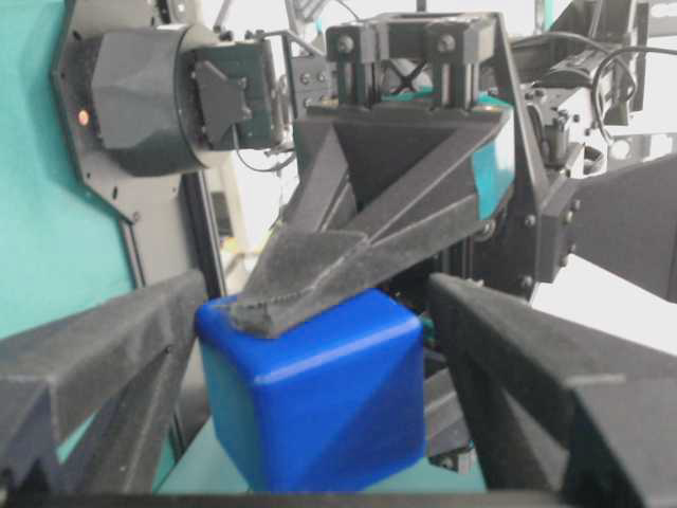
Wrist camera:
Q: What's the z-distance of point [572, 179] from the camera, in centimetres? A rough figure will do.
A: 25cm.
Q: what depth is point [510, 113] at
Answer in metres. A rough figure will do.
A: 0.19m.
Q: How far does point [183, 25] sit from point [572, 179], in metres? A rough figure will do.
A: 0.37m.
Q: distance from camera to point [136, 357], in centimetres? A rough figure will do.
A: 11cm.
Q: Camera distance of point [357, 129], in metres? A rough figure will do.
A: 0.20m.
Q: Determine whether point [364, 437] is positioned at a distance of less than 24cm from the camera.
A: Yes.
